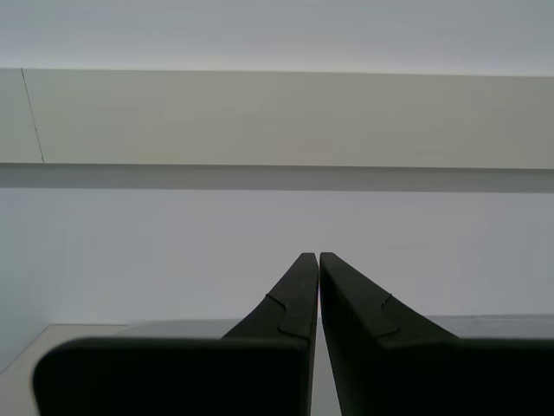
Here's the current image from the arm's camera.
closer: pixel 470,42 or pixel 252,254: pixel 470,42
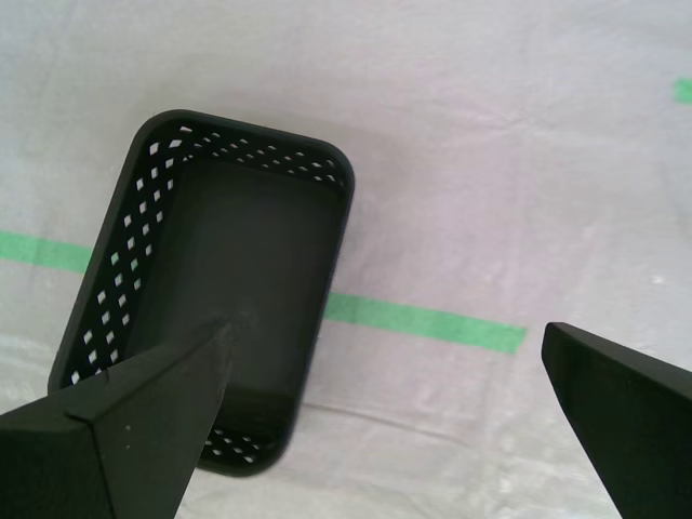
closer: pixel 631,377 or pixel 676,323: pixel 631,377
